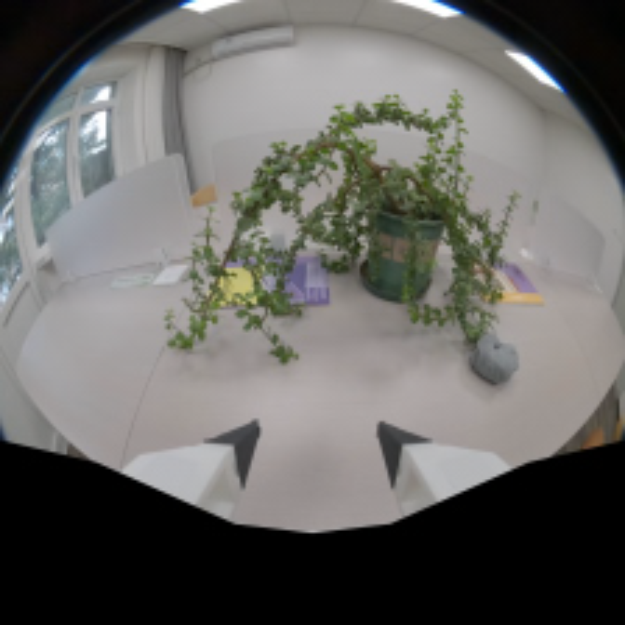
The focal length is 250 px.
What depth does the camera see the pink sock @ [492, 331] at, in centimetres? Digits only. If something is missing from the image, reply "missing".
missing

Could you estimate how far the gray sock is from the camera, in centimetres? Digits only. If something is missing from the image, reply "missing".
28.8

